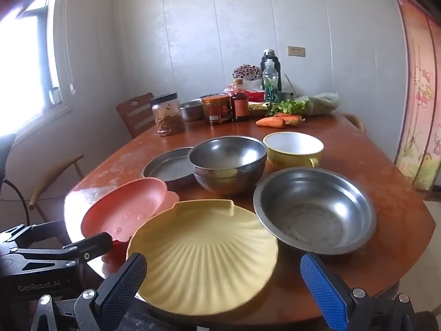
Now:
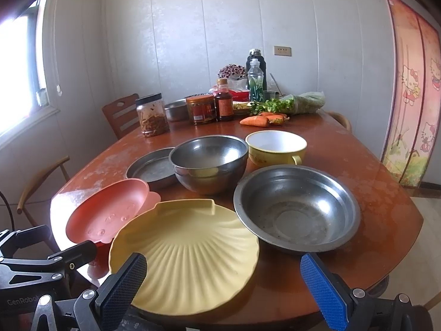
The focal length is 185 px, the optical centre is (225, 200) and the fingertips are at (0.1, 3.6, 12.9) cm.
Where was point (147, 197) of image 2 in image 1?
[165, 196]
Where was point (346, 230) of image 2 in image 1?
[362, 233]
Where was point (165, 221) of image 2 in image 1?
[184, 221]
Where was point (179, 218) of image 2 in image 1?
[198, 219]
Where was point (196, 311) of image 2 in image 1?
[215, 311]
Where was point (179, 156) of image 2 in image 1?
[197, 156]
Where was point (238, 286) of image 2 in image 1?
[257, 287]
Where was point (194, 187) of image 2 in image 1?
[213, 187]
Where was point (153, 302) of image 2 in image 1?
[171, 301]
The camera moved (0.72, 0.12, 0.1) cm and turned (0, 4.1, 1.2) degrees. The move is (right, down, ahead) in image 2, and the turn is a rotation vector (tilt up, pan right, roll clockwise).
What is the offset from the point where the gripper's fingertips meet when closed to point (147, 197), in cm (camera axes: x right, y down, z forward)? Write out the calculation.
In image 1: (165, 196)
Lens distortion: small
Corrected for the turn = (165, 196) rotated by (0, -4.1, -1.2) degrees = (150, 197)
Disparity in x = 150 - 147 = 3 px, too small to triangulate
Depth by eye ≈ 23.8 cm
Right of the camera ≈ -10.6 cm
Down from the camera ≈ -0.4 cm
Offset = (right, down, depth) - fingertips = (-10.6, -0.4, 23.8) - (0.1, 3.6, 12.9) = (-10.7, -4.0, 10.9) cm
Would closing now pinch that exact spot? no
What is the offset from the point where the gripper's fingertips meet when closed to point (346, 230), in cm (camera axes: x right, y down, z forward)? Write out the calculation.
In image 1: (362, 233)
Lens distortion: too large to triangulate
Depth by eye ≈ 15.3 cm
Right of the camera ≈ 12.0 cm
Down from the camera ≈ 3.0 cm
Offset = (right, down, depth) - fingertips = (12.0, 3.0, 15.3) - (0.1, 3.6, 12.9) = (11.9, -0.6, 2.4) cm
Would closing now pinch that exact spot? no
